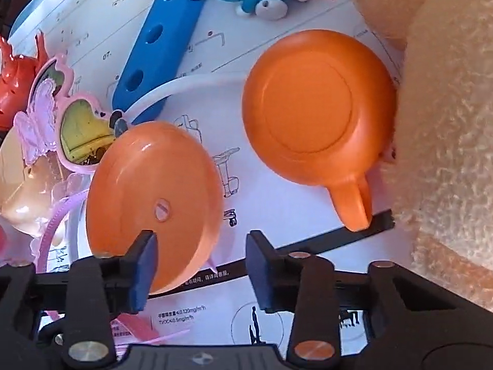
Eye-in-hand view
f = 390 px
Q1. Which way, right or left, should you tell someone standing behind the camera and facing the same way to turn so the tan plush is straight ahead?
[1] left [2] right
A1. [2] right

Q2. If each half of the frame held a separate inventory, which half's inventory, right or left, would be missing the tan plush?
[1] left [2] right
A2. [1] left

